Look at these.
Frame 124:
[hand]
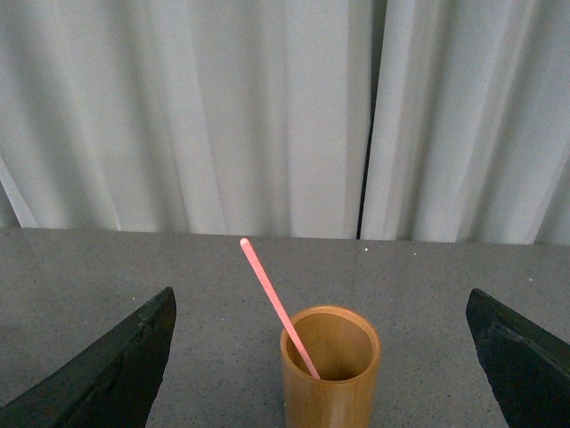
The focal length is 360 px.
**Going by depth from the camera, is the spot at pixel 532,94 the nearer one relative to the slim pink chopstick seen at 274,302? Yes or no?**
No

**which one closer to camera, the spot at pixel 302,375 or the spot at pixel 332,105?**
spot at pixel 302,375

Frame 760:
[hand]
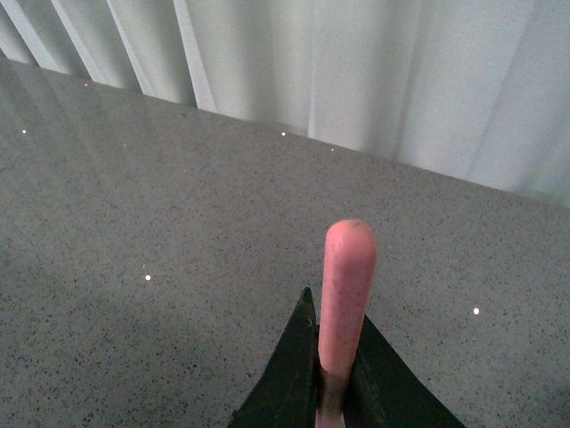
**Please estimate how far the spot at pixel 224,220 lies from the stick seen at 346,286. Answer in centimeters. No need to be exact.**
36

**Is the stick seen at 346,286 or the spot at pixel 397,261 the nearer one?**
stick seen at 346,286

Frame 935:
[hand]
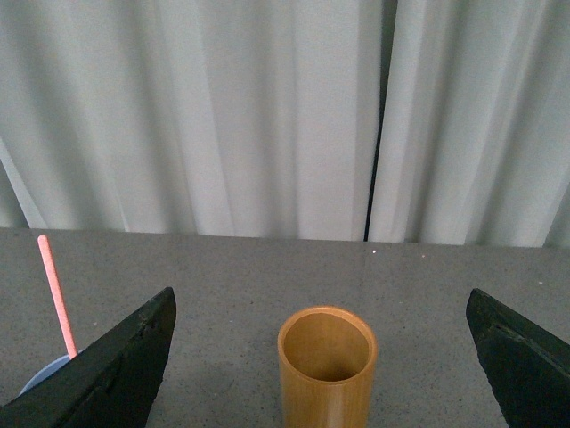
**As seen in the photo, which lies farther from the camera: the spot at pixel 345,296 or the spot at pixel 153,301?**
spot at pixel 345,296

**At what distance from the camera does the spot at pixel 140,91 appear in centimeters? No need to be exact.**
55

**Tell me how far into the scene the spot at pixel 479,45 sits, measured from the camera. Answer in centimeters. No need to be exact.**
48

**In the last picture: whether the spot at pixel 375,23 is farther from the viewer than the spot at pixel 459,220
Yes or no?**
No

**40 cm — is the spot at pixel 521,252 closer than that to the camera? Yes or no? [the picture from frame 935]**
No

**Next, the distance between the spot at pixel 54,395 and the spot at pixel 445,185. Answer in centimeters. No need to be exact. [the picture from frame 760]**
45

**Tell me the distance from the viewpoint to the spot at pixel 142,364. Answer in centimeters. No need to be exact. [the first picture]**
8

